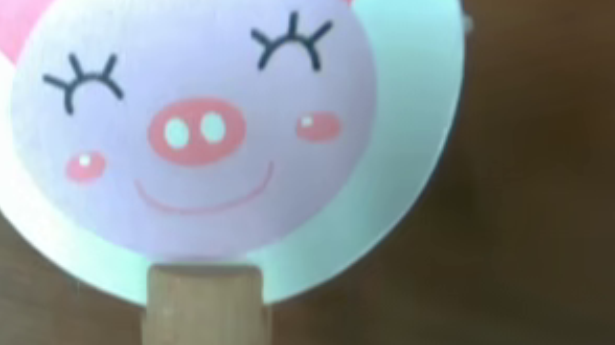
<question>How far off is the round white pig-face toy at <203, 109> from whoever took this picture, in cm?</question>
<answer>About 7.3 cm from the camera.</answer>
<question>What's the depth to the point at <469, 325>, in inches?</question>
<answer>6.8 in.</answer>
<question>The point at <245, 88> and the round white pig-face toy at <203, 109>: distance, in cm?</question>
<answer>Just about 0.5 cm.</answer>
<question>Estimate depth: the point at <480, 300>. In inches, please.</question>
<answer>Somewhere near 6.7 in.</answer>
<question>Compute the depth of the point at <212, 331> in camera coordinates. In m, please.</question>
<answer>Around 0.077 m.</answer>
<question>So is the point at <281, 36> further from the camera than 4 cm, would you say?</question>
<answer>yes</answer>
